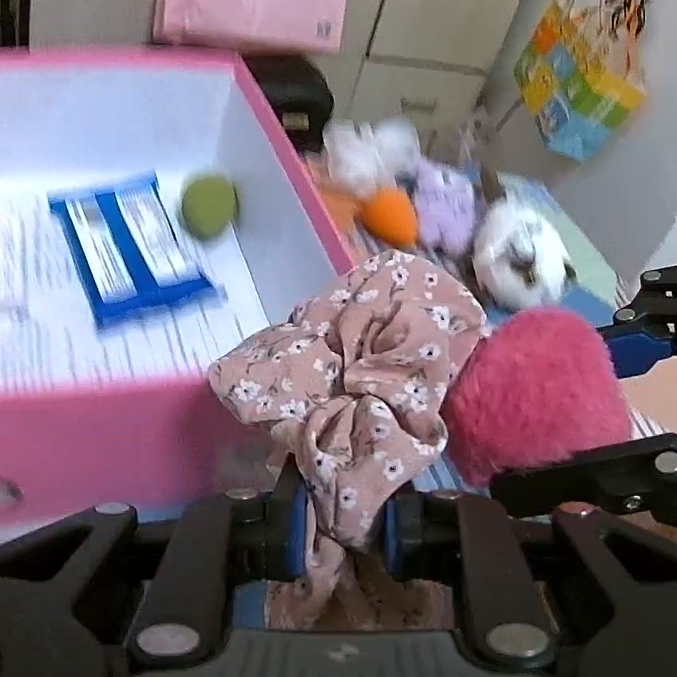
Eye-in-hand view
Which way would you flick the green ball at (208, 204), right or left from the camera's view, to shrink its gap to the floral scrunchie at (357, 370)? -> Right.
Suppose the robot is aiming for the floral scrunchie at (357, 370) but is positioned above the green ball at (208, 204) by mistake. To fix this, should it move left or right? -> Right.
If a horizontal line sweeps up the photo from its bottom edge, which would it touch first, the floral scrunchie at (357, 370) or the green ball at (208, 204)? -> The floral scrunchie.
